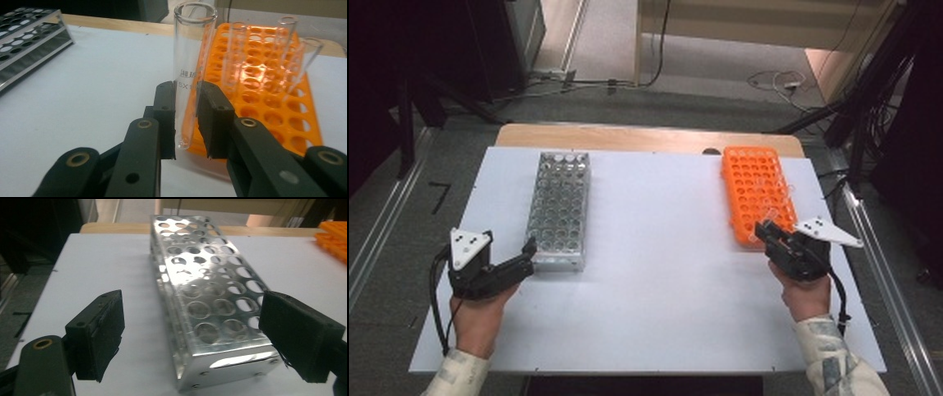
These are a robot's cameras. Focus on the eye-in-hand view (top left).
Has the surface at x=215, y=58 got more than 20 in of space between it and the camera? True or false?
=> False
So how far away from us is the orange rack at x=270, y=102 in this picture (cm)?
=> Around 18.8 cm
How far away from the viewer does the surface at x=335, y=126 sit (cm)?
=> Around 21.7 cm
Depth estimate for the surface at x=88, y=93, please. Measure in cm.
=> Around 28.5 cm
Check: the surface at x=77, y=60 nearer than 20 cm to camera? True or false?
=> False
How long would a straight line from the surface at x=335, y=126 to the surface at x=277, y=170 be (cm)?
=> Around 24.0 cm
